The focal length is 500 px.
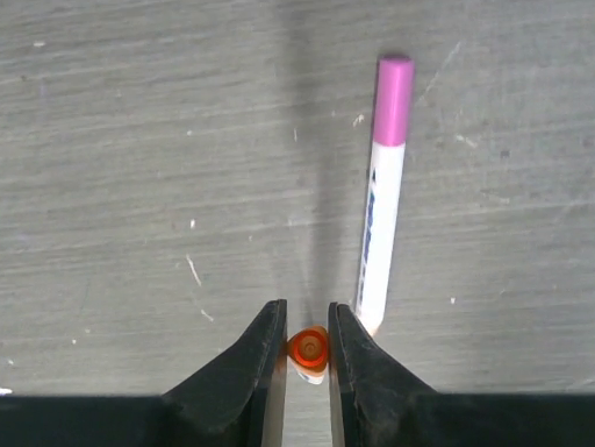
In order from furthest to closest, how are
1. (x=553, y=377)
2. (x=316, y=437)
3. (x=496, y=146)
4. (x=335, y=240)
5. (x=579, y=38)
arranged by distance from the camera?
(x=316, y=437), (x=553, y=377), (x=335, y=240), (x=496, y=146), (x=579, y=38)

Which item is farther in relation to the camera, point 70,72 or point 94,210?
point 94,210

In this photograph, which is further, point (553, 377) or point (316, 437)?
point (316, 437)

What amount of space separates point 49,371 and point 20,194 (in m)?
0.108

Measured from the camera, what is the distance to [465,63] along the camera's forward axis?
18.5 centimetres

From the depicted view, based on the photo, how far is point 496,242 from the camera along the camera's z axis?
0.707 ft

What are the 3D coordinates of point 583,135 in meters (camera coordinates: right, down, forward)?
(0.111, -0.034, 0.191)

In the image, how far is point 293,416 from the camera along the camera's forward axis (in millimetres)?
276

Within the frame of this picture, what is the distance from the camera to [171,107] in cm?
20.4

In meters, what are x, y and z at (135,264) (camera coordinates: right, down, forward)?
(-0.077, 0.020, 0.240)

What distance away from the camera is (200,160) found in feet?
0.698

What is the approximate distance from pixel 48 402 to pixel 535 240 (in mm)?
216

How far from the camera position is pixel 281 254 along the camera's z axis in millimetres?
230

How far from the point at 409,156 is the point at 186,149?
0.300ft

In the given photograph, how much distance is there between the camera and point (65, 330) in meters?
0.264

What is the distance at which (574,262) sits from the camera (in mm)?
216

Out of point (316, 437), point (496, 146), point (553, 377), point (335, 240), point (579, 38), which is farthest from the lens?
point (316, 437)

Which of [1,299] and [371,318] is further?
[1,299]

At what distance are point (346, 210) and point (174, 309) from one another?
101 millimetres

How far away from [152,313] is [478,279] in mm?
159

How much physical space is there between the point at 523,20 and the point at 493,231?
0.273 ft

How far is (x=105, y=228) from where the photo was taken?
0.233 m

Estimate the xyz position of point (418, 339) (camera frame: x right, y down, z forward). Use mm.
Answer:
(60, 57, 244)
